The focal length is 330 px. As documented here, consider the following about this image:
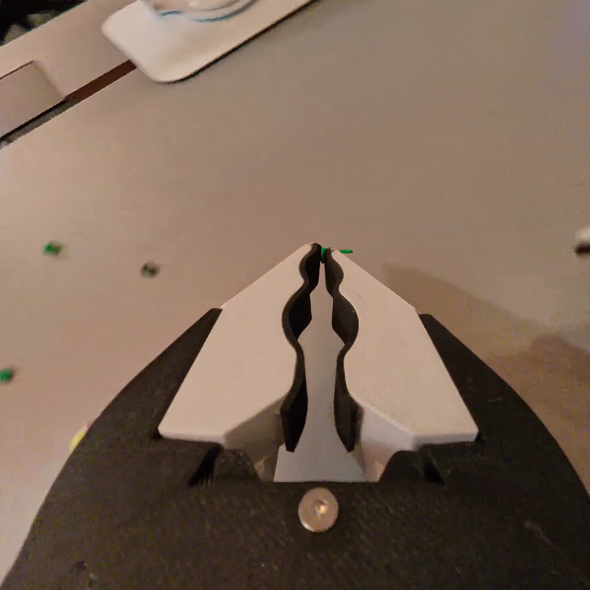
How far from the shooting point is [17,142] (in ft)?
1.052

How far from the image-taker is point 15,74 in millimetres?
370

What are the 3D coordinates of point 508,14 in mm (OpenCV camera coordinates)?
(183, -240, 258)

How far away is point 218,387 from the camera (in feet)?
0.250

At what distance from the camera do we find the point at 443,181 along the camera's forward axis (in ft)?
0.690

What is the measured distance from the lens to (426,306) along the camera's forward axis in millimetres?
182

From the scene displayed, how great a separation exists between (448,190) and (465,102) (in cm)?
8.4

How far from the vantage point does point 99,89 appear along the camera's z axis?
33.3 cm

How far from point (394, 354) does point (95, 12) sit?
1.730 feet

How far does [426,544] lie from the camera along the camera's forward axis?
0.153ft

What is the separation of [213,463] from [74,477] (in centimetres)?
2.3

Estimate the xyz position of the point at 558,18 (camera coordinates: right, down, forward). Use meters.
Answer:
(0.218, -0.228, 0.245)

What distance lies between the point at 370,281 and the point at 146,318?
0.161 m

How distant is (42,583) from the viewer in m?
0.051
